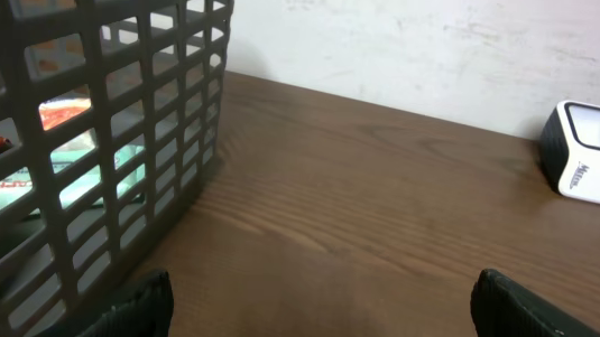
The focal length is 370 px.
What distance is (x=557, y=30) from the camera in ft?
1.586

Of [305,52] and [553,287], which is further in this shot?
[305,52]

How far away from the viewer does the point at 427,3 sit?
51.2 cm

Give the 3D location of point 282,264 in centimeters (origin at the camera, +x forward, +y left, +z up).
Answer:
(31.1, 1.5, -8.1)

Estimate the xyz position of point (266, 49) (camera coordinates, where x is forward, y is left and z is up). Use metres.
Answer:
(0.615, 0.056, 0.201)

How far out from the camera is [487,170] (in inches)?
18.83

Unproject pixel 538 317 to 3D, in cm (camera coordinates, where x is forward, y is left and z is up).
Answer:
(6.4, -4.4, -2.7)

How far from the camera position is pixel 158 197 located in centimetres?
27.8

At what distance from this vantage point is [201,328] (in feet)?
0.847

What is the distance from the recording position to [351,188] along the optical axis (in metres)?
0.410

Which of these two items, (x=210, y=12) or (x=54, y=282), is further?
(x=210, y=12)

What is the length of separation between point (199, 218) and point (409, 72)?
403 millimetres

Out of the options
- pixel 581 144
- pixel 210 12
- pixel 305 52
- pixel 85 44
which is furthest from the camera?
pixel 305 52

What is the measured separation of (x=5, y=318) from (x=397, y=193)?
13.66 inches

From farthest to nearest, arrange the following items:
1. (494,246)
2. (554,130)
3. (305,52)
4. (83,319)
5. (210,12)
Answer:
(305,52) → (554,130) → (494,246) → (210,12) → (83,319)

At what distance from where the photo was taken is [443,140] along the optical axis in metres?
0.533

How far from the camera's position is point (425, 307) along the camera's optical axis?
291 millimetres

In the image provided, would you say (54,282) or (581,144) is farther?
(581,144)

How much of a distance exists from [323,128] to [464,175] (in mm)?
201

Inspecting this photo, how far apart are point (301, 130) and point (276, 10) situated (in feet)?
0.704

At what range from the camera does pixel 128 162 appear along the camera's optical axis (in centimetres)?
22.3

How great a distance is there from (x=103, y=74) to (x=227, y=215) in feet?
0.657

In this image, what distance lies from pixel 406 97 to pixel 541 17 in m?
0.216
